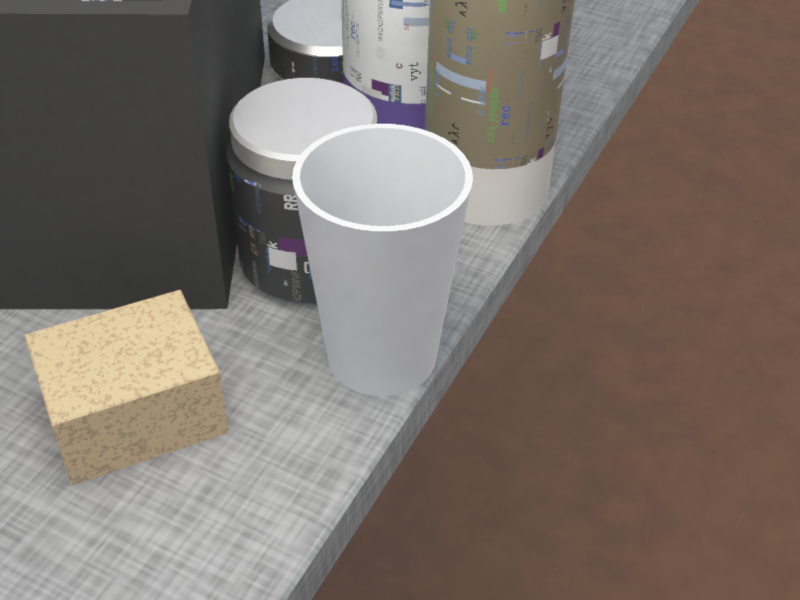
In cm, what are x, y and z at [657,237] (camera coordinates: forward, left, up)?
(203.4, -49.6, 12.0)

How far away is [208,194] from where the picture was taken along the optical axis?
1.663 ft

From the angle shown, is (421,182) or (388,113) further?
(388,113)

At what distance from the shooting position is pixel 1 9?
444 millimetres

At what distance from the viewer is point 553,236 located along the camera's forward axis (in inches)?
80.00

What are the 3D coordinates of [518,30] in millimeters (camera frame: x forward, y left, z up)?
(528, -59, 135)

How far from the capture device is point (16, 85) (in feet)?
1.524

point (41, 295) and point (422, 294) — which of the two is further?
point (41, 295)

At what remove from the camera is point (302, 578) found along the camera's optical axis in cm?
44.4

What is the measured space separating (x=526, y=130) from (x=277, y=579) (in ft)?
0.900

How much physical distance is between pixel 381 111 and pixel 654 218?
1.524m

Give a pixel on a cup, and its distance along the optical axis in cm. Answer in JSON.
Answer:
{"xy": [382, 266], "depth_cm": 44.5}

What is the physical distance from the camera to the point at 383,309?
466mm

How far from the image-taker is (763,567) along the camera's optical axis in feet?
4.911

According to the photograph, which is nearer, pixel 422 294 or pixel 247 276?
pixel 422 294

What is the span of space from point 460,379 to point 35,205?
1.288m

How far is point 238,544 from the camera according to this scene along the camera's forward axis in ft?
1.482

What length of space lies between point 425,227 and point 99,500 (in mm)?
189
